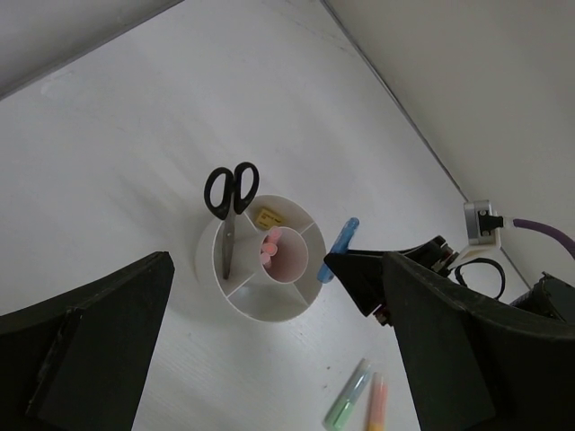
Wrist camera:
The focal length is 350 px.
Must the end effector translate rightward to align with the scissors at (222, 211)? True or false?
False.
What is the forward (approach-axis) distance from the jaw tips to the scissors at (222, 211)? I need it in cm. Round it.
Looks like 16 centimetres.
